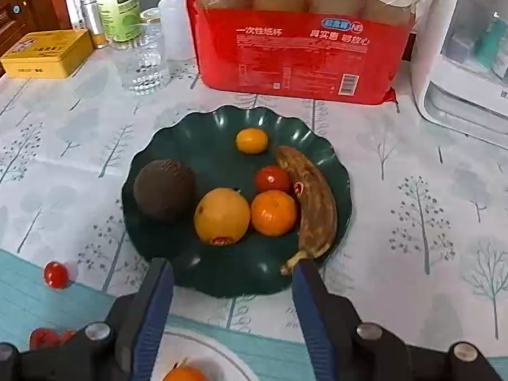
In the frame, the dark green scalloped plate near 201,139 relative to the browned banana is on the left.
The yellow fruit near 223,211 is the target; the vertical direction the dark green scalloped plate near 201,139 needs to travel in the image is down.
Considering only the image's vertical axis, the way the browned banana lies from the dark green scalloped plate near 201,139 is down.
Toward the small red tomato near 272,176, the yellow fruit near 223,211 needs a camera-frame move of 49 millimeters to the right, 32 millimeters up and 43 millimeters forward.
